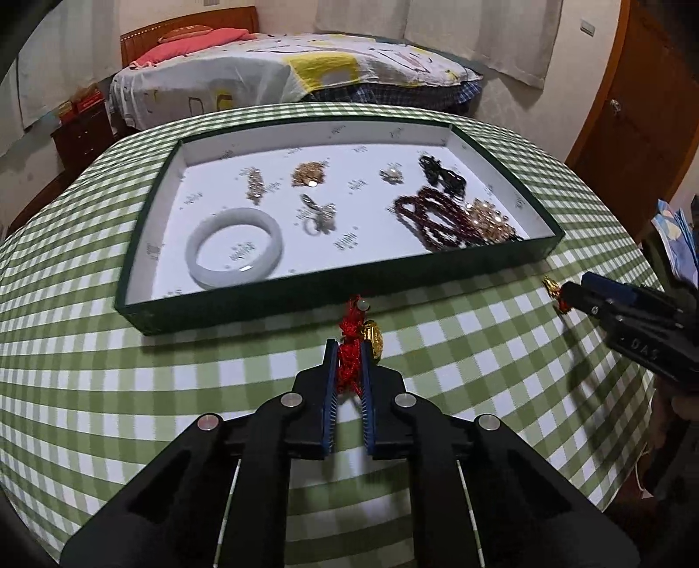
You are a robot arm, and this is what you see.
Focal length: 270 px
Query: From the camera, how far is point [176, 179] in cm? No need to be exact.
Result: 21 cm
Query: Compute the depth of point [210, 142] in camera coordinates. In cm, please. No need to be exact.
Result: 23 cm
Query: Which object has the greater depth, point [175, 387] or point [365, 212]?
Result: Point [365, 212]
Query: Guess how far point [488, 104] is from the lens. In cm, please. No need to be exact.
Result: 126 cm
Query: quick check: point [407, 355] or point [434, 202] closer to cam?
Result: Point [407, 355]
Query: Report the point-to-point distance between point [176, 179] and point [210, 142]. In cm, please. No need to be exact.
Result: 6 cm
